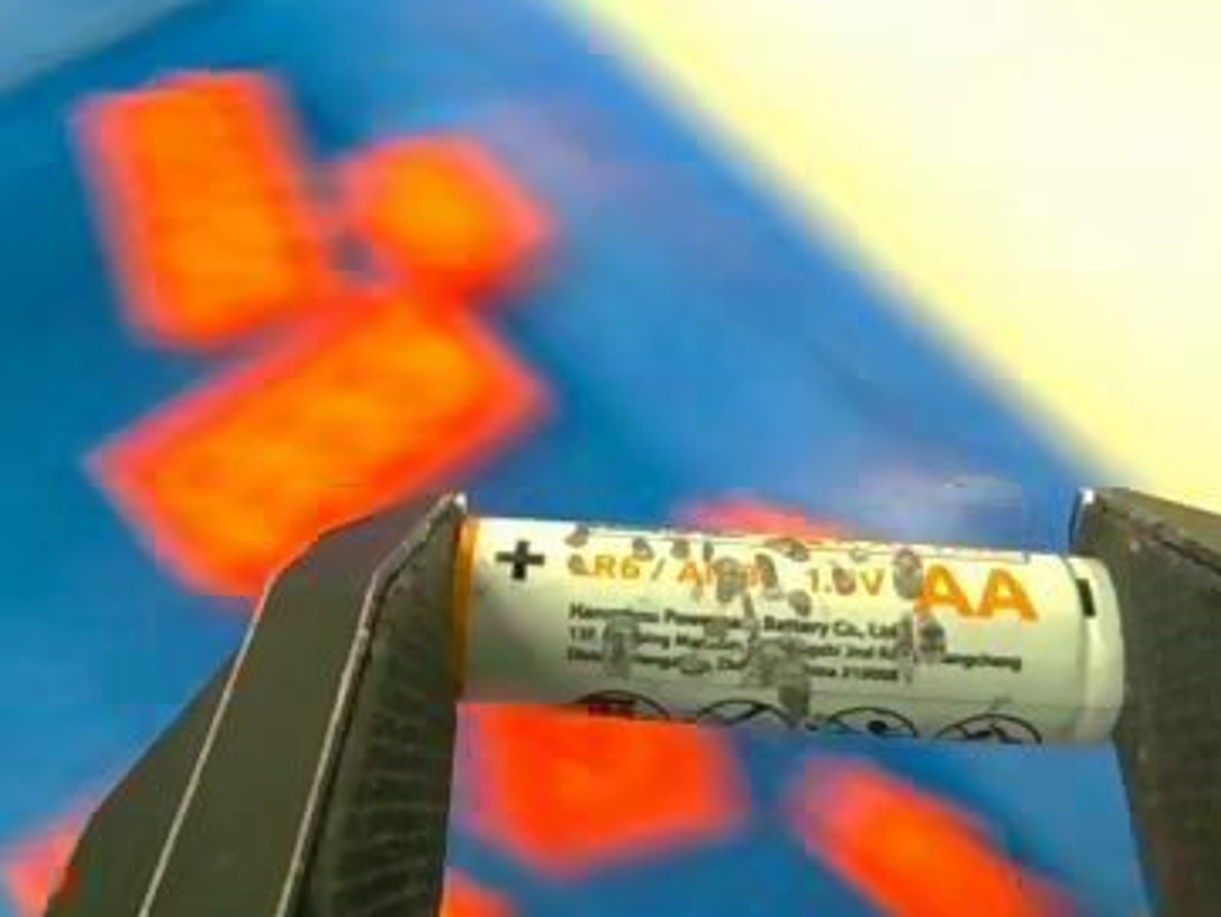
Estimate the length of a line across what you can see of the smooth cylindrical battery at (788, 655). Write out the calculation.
True size ≈ 1.3 cm
Endpoints: (784, 726), (796, 541)
Size in pixels = √((796 − 784)² + (726 − 541)²) = 185 px
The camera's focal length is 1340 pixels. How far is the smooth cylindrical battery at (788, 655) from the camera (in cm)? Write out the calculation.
Depth = focal length × true size ÷ size in pixels = 1340 × 1.3 ÷ 185 = 9.4 cm
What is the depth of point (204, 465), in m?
0.226
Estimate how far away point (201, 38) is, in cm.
27.6
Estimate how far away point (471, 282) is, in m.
0.238
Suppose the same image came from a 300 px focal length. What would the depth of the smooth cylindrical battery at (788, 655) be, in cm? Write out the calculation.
Depth = focal length × true size ÷ size in pixels = 300 × 1.3 ÷ 185 = 2.1 cm
